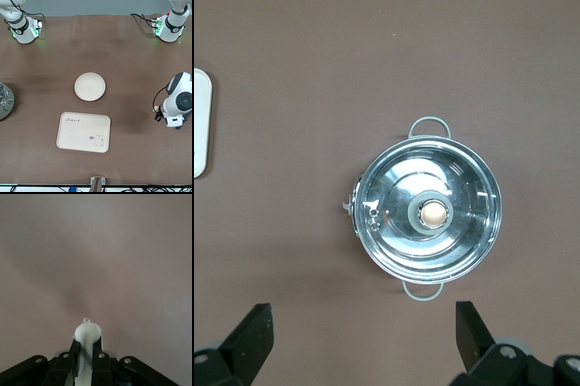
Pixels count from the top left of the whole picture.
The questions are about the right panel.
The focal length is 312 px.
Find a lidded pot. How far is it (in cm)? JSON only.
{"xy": [429, 214], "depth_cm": 45.7}
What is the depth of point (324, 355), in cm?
64.2
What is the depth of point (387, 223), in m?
0.573
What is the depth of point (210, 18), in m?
0.618
